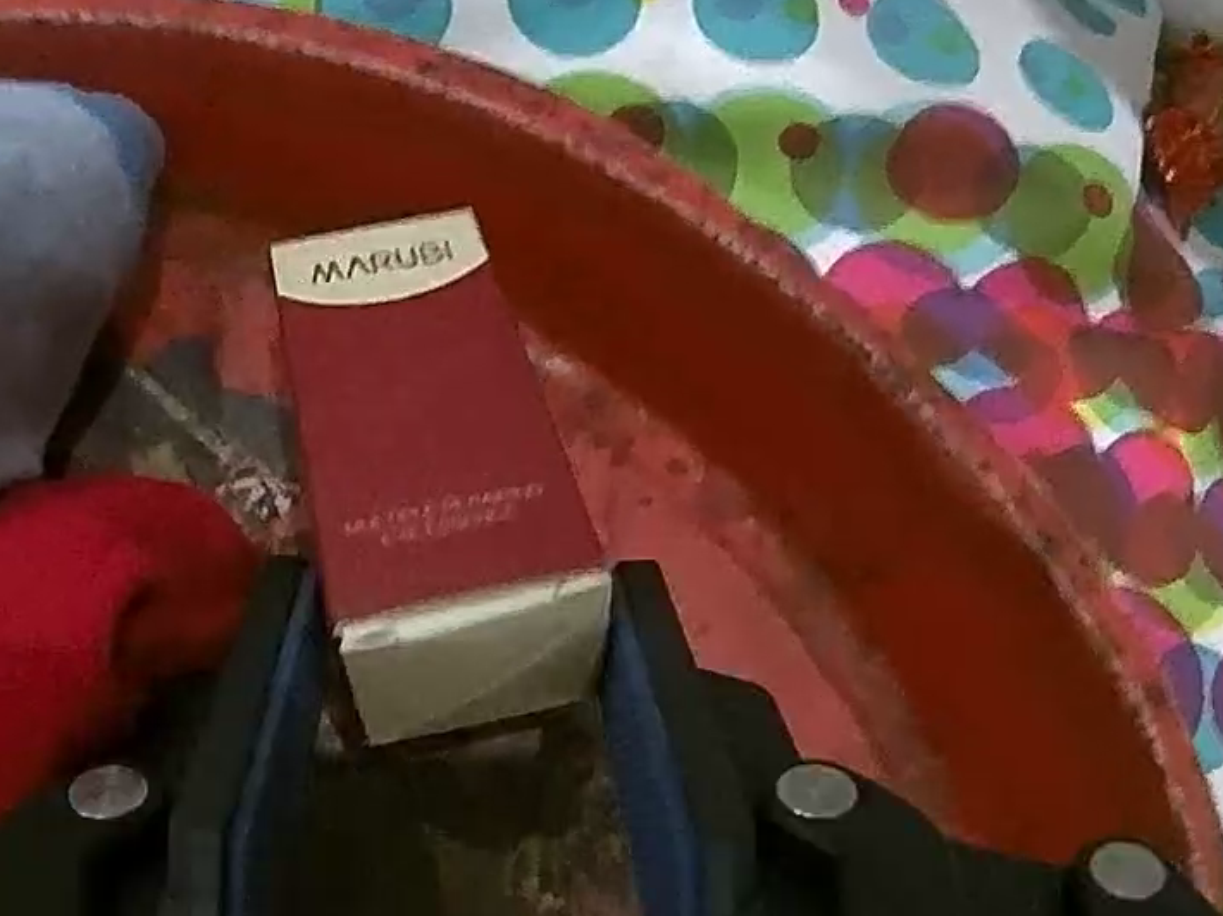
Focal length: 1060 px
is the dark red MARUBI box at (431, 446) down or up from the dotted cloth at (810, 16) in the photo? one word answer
Down.
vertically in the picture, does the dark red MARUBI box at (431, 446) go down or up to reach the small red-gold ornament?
Up.
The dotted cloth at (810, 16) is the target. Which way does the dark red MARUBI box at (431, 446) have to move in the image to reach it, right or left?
Right.
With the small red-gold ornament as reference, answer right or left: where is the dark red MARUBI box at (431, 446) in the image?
Left.
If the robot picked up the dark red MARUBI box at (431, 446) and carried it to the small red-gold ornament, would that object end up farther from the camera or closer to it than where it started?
Farther.
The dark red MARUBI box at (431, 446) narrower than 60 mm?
Yes.
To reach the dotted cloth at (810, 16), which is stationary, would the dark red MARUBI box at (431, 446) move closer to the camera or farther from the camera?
Farther.
